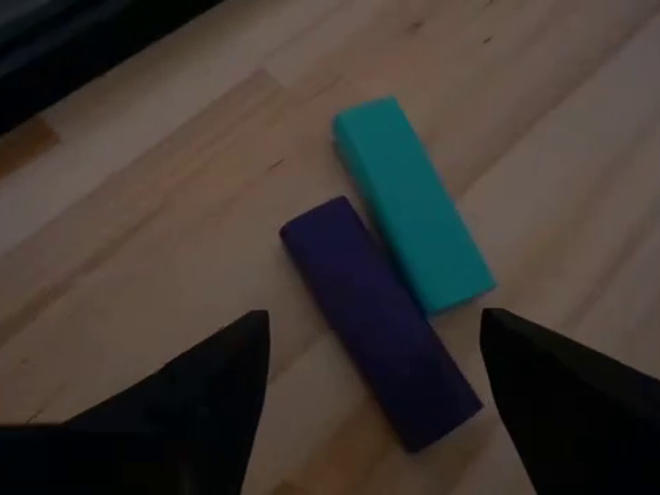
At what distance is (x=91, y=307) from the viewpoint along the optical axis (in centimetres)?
13.5

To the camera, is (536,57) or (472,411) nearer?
(472,411)

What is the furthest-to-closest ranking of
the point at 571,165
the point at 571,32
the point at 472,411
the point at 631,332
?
the point at 571,32 > the point at 571,165 > the point at 631,332 > the point at 472,411

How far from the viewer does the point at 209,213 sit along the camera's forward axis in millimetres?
148

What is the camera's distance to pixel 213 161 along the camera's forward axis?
0.155 meters

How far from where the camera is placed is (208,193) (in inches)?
5.92

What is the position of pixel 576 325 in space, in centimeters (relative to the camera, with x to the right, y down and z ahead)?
(7.8, 2.5, 13.9)

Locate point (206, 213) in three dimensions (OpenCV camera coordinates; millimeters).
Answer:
(-41, -11, 148)

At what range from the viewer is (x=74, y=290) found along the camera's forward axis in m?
0.137

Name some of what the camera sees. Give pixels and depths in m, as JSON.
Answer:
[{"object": "purple block", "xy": [376, 323], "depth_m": 0.123}, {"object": "cyan block", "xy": [411, 206], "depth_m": 0.136}]

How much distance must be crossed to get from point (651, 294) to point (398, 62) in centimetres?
12.2

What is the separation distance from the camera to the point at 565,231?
150 millimetres

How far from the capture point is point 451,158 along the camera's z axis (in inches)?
6.25

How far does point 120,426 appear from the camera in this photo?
0.182 feet

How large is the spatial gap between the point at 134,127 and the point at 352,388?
0.383 feet

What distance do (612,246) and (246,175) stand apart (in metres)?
0.127

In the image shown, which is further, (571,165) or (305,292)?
(571,165)

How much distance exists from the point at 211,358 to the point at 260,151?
95mm
